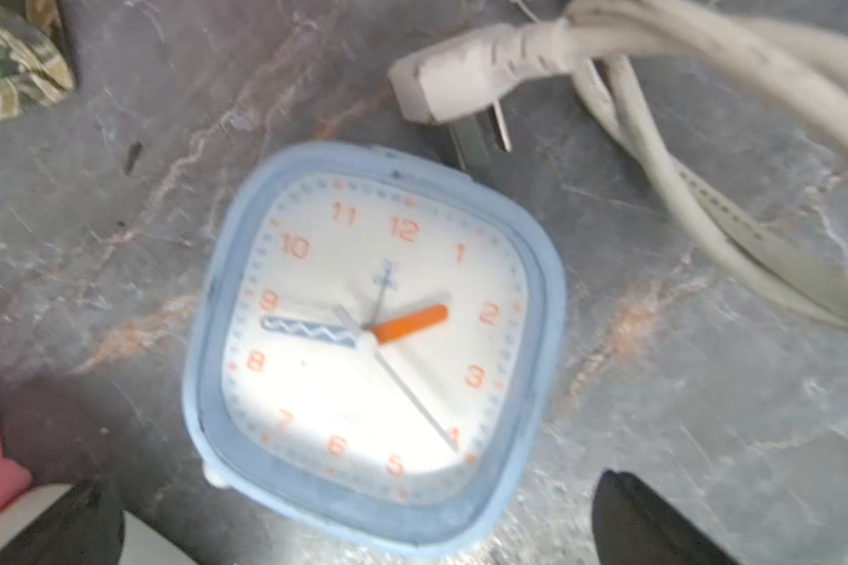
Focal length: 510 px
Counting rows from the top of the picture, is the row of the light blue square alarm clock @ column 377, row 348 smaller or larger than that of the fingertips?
smaller
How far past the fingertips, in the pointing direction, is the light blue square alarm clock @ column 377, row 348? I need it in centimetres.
4.4
